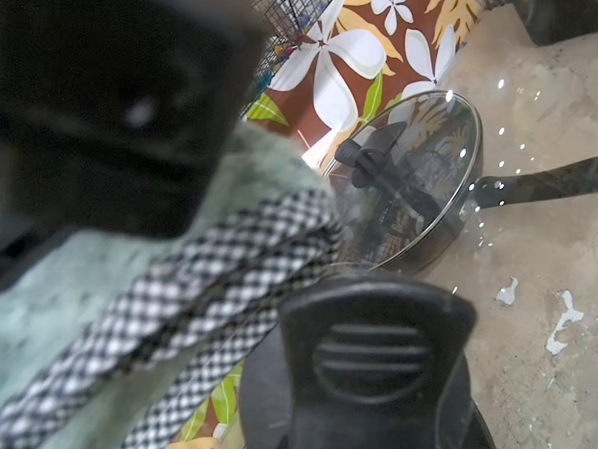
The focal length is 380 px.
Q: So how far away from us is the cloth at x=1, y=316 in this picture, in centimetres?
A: 8.6 cm
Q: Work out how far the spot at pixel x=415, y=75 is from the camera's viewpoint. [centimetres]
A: 75.6 cm
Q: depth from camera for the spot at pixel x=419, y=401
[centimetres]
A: 7.0 cm
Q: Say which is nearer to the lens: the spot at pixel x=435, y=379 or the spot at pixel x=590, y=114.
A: The spot at pixel x=435, y=379
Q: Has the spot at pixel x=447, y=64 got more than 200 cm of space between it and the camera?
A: Nope
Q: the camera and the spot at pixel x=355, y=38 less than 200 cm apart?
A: Yep
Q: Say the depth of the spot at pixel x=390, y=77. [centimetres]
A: 72.8 cm
